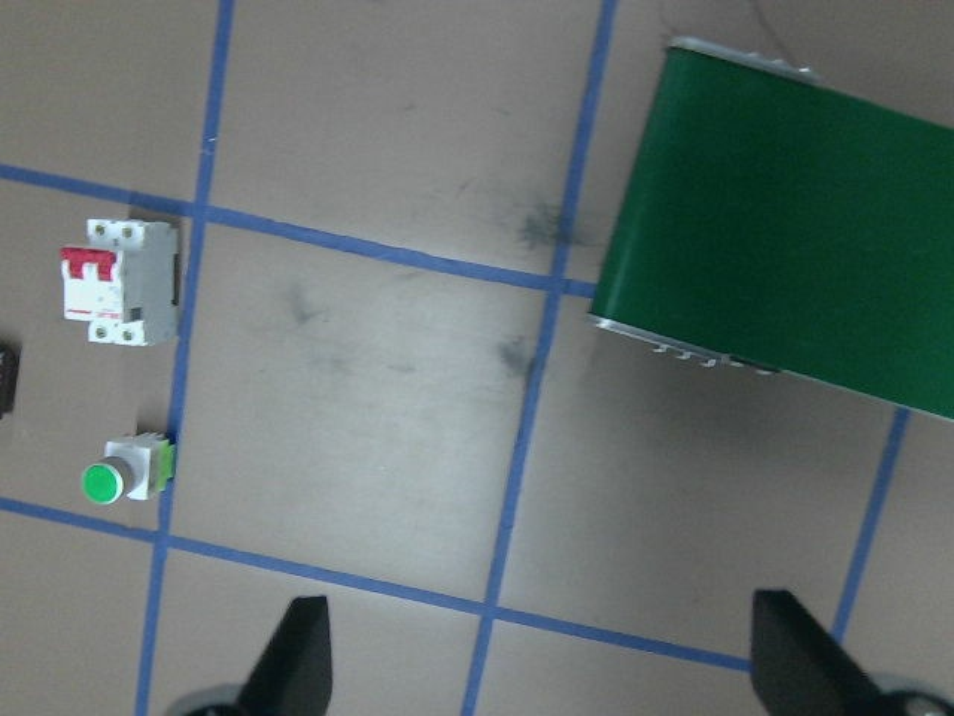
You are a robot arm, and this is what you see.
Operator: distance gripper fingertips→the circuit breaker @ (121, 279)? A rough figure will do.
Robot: Around 36 cm
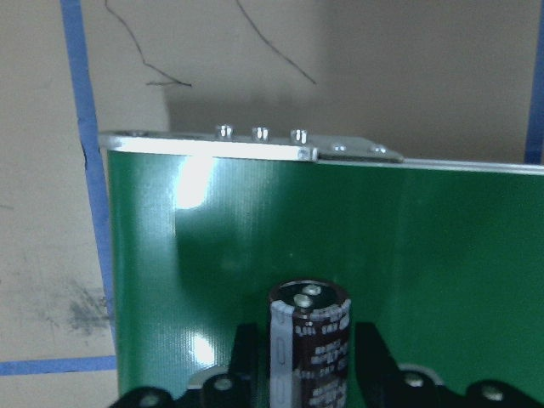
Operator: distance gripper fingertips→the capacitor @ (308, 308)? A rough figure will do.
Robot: Around 4 cm
